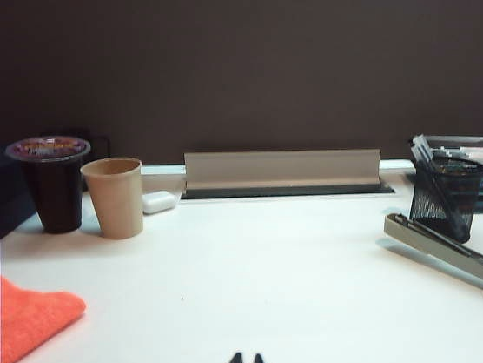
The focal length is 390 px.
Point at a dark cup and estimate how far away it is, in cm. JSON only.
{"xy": [49, 160], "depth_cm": 47.1}
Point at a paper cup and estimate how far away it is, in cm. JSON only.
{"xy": [113, 178], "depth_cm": 47.8}
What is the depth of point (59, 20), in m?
0.63
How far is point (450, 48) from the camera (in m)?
0.72
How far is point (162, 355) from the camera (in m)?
0.34
